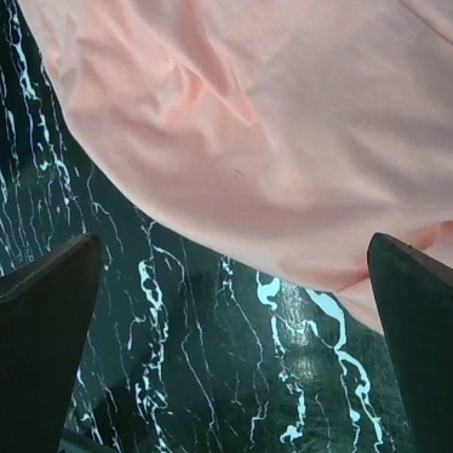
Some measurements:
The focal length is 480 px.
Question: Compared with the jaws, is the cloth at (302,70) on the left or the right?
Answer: right

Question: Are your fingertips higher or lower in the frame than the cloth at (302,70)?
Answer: lower

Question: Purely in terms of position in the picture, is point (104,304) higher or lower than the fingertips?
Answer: lower

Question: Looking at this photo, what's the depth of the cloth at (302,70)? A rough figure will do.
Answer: 252 millimeters

